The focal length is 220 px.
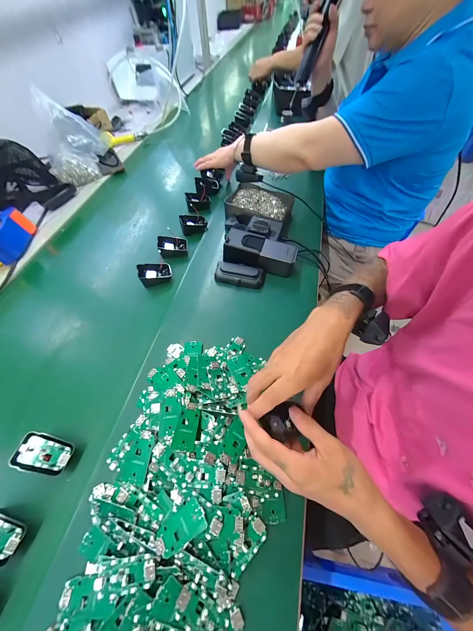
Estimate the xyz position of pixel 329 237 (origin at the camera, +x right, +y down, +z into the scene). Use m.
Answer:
(0.290, -0.243, 0.692)

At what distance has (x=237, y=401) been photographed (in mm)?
349

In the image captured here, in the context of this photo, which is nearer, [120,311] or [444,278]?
[444,278]

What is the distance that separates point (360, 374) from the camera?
1.476ft

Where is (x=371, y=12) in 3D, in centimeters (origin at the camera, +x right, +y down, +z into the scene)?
(28.8, -64.6, 47.3)

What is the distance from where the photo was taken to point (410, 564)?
0.20 m

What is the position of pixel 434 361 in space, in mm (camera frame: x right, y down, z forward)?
(239, 56, 269)

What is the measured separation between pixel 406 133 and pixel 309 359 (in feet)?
1.83

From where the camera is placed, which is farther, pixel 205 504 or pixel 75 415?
pixel 75 415

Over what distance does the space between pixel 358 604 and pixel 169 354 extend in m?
0.67

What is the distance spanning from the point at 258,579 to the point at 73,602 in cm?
20.6

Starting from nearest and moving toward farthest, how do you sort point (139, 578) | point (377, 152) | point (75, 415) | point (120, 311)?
1. point (139, 578)
2. point (377, 152)
3. point (75, 415)
4. point (120, 311)

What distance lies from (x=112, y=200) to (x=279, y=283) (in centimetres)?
63.9

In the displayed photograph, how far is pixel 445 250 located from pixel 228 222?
449mm

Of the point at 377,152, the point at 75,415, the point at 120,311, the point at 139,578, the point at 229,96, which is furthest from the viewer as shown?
the point at 229,96

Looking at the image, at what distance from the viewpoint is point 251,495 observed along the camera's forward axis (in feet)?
0.95

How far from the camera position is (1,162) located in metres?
0.67

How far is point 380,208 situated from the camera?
60.6cm

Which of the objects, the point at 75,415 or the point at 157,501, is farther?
the point at 75,415

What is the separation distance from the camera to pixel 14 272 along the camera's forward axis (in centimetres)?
54.3

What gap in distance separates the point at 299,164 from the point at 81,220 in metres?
0.65

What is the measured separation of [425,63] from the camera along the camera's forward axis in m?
0.43

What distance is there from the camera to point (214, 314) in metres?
0.52
